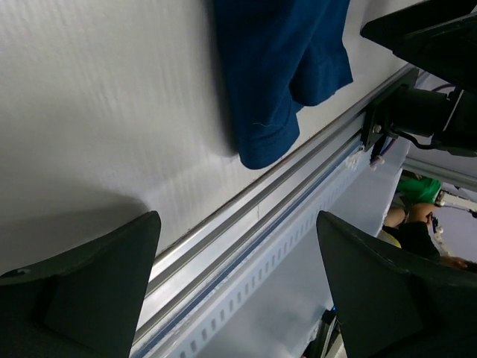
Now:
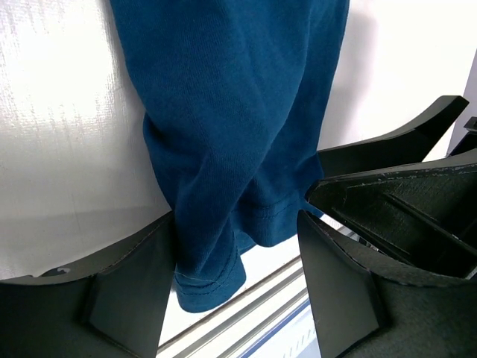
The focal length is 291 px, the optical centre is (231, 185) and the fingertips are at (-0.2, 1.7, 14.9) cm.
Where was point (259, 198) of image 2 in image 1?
[311, 55]
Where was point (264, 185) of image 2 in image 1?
[312, 45]
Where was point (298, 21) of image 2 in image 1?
out of view
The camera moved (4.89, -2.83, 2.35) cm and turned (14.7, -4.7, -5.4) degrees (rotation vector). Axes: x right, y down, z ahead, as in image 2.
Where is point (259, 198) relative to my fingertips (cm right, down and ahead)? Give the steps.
Match in image 1: (311, 55)
Lens distortion: small
With the camera's turn undone = (311, 55) rotated by (-14.7, 4.7, 5.4) degrees = (339, 143)
Disparity in x = 339 − 259 = 80 px
Pixels from centre = 339 − 231 = 108 px
Depth = (focal length × move right − pixels from centre × move ahead) ÷ disparity = (291 × 4.89 − 108 × 2.35) ÷ 80 = (1422.99 − 253.8) ÷ 80 = 1169.19 ÷ 80 = 14.6 cm
Right of the camera = (x − centre x) × depth ÷ focal length = (259 − 231) × 14.6 ÷ 291 = 1.4 cm
Down from the camera = (y − centre y) × depth ÷ focal length = (198 − 185) × 14.6 ÷ 291 = 0.7 cm
Offset = (right, down, depth) − fingertips = (1.4, 0.7, 14.6) − (-0.2, 1.7, 14.9) = (1.6, -1.0, -0.3) cm
Between the fingers? maybe
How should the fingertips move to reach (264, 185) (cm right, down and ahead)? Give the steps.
Match in image 1: (312, 45)
Lens distortion: small
With the camera's turn undone = (312, 45) rotated by (-14.7, 4.7, 5.4) degrees = (340, 135)
Disparity in x = 340 − 264 = 76 px
Pixels from centre = 340 − 231 = 109 px
Depth = (focal length × move right − pixels from centre × move ahead) ÷ disparity = (291 × 4.89 − 109 × 2.35) ÷ 76 = (1422.99 − 256.15) ÷ 76 = 1166.84 ÷ 76 = 15.4 cm
Right of the camera = (x − centre x) × depth ÷ focal length = (264 − 231) × 15.4 ÷ 291 = 1.7 cm
Down from the camera = (y − centre y) × depth ÷ focal length = (185 − 185) × 15.4 ÷ 291 = 0.0 cm
Offset = (right, down, depth) − fingertips = (1.7, 0.0, 15.4) − (-0.2, 1.7, 14.9) = (1.9, -1.7, 0.5) cm
Between the fingers? no
